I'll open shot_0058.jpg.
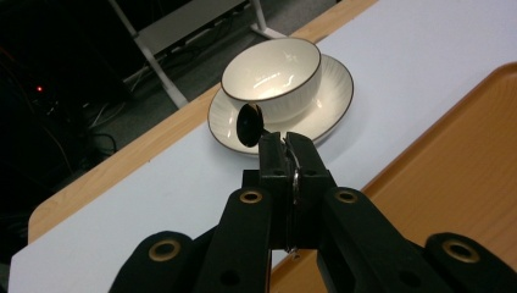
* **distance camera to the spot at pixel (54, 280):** 29.0 cm
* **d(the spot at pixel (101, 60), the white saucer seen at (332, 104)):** 145.3 cm
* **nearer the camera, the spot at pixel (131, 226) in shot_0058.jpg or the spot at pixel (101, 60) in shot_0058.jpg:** The spot at pixel (131, 226) in shot_0058.jpg
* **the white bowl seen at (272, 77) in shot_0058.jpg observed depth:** 34.6 cm
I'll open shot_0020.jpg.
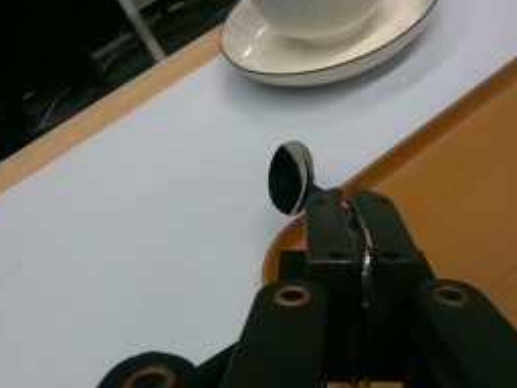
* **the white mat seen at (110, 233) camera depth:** 32.0 cm
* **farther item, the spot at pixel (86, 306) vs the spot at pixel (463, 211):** The spot at pixel (86, 306)
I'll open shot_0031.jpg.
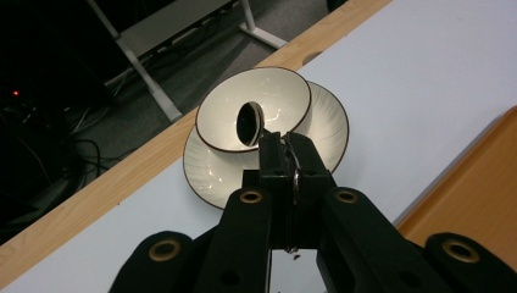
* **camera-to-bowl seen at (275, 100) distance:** 29.1 cm
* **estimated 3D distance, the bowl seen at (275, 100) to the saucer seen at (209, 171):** 10.7 cm
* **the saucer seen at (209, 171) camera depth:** 29.4 cm
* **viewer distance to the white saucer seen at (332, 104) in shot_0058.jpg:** 31.8 cm
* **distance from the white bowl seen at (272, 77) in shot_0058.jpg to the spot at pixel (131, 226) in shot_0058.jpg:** 25.0 cm
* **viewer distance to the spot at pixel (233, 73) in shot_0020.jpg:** 39.7 cm
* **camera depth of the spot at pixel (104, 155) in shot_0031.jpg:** 144.3 cm
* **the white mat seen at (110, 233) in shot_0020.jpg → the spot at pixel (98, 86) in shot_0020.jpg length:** 151.4 cm
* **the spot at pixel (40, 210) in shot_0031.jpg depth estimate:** 119.9 cm
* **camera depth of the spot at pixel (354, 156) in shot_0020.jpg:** 28.0 cm
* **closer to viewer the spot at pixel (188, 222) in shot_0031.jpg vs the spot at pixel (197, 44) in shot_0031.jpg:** The spot at pixel (188, 222) in shot_0031.jpg
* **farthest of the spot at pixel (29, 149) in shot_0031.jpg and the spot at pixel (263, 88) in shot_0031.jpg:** The spot at pixel (29, 149) in shot_0031.jpg
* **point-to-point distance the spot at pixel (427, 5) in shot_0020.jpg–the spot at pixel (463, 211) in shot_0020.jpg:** 17.7 cm
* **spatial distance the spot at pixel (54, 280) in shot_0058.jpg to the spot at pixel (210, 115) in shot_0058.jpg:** 25.4 cm
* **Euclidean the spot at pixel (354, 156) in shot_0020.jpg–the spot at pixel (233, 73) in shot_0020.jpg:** 16.5 cm
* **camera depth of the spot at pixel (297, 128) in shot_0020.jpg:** 31.8 cm
